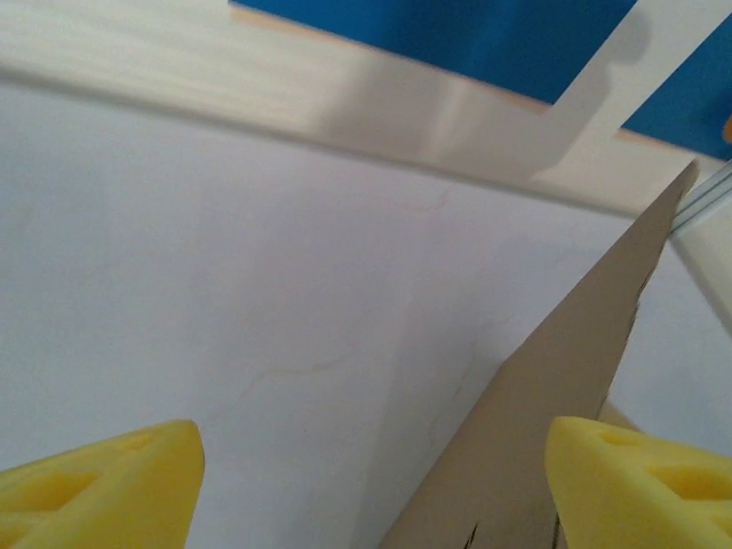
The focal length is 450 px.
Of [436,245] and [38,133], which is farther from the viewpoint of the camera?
[436,245]

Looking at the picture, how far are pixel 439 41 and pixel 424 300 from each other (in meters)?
0.289

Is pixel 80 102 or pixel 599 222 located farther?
pixel 599 222

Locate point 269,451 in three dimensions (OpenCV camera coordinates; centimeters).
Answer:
(-7.3, 13.4, 33.7)

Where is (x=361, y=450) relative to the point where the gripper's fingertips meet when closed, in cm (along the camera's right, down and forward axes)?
(-0.5, 10.8, 27.1)

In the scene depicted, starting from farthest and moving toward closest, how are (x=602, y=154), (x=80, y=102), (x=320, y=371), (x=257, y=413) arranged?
(x=602, y=154) → (x=80, y=102) → (x=320, y=371) → (x=257, y=413)

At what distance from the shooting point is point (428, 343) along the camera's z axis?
0.452 meters

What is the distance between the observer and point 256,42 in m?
0.474

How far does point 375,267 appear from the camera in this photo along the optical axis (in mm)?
485

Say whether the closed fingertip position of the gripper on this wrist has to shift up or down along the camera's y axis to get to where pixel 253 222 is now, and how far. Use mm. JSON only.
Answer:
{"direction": "up", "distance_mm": 87}

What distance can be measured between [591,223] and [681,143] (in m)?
0.174

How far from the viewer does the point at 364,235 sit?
507 mm

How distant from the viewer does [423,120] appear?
58.3cm

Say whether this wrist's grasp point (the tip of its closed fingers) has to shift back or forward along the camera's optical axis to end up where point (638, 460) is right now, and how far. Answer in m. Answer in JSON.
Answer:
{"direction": "back", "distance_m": 0.023}

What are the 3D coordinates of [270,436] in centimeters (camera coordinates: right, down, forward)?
(-7.4, 12.4, 34.3)

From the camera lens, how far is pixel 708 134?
0.674 m

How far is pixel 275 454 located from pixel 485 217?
16.39 inches

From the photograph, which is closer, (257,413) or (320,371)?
(257,413)

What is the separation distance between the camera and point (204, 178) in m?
0.467

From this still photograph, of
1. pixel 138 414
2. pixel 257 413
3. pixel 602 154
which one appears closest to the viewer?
pixel 138 414

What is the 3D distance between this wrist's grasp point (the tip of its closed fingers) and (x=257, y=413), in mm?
281

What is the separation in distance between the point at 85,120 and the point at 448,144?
0.436 m

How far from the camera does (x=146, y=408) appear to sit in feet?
1.058

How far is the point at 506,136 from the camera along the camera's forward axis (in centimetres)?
62.3

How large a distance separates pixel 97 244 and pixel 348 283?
0.746ft

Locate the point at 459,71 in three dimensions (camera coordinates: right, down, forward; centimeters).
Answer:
(11.0, -24.1, 53.4)

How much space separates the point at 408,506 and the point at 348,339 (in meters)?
0.149
